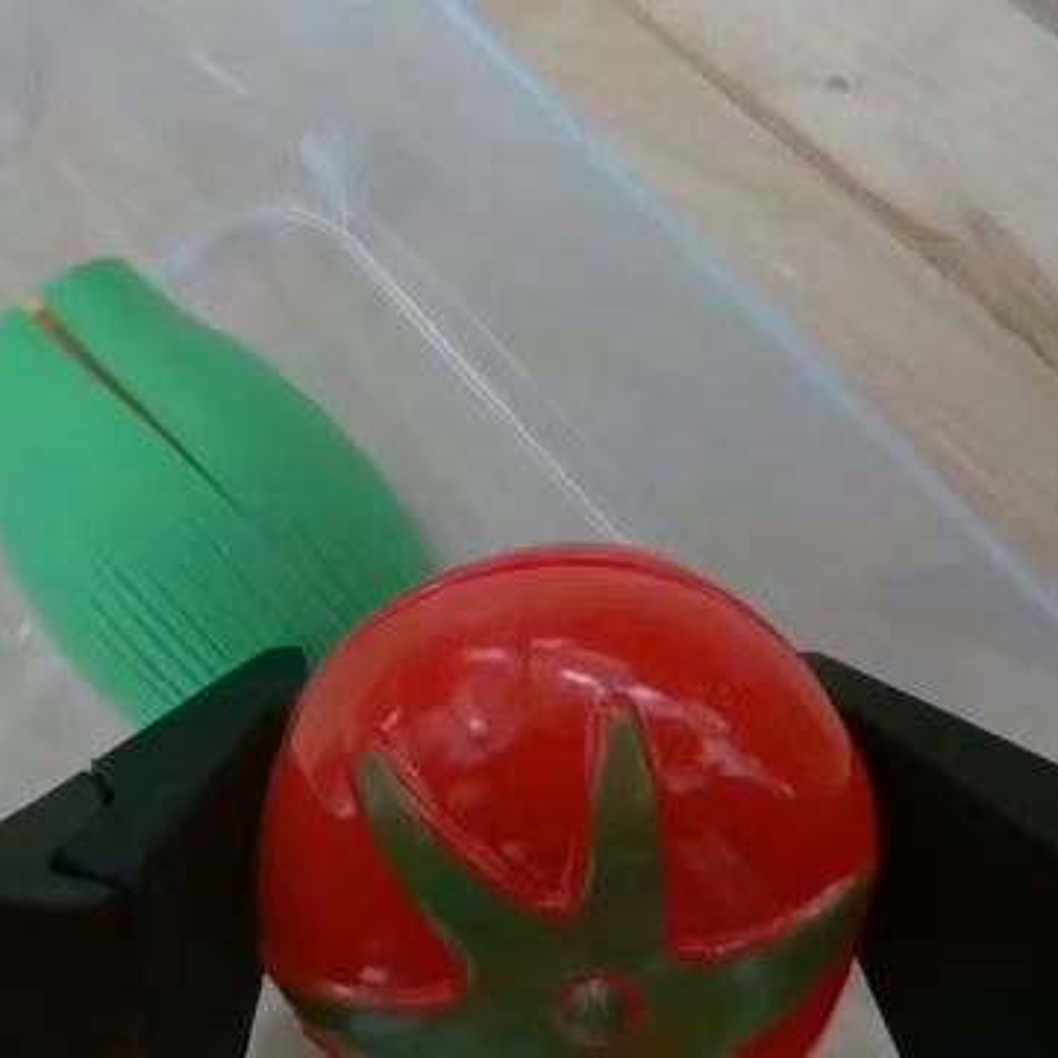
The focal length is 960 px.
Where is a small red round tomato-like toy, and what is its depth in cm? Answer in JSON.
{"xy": [568, 853], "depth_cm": 6.7}
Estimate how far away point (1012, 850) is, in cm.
6.9
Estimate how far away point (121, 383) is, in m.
0.118
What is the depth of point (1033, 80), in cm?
16.3
